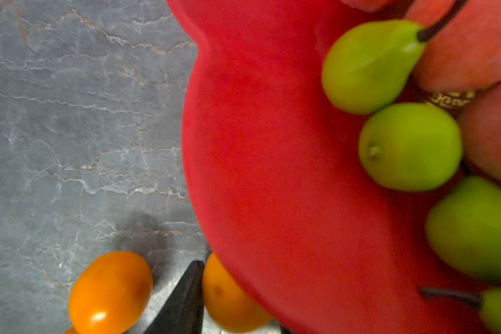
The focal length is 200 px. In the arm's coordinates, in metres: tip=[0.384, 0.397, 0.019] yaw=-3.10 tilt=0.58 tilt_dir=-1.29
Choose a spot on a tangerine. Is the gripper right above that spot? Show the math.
Tangerine: at (229, 295)
Spot straight below the gripper: (241, 269)
Offset right in the image: about -0.001 m
Offset up in the image: about 0.000 m
Image right, in the arm's axes = (cos(yaw), sin(yaw)) = (cos(-3.10), sin(-3.10)) = (-0.999, -0.042)
Image up, in the arm's axes = (-sin(yaw), cos(yaw)) = (0.042, -0.999)
Move = offset right * image right + offset up * image up = -0.001 * (-0.999, -0.042) + 0.000 * (0.042, -0.999) = (0.001, 0.000) m
Target = tip + move = (0.384, 0.397) + (0.001, 0.000) = (0.385, 0.397) m
Distance to move = sqrt(0.001^2 + 0.000^2) = 0.001 m
Lined up (within 0.02 m)? 0.001 < 0.02, so yes
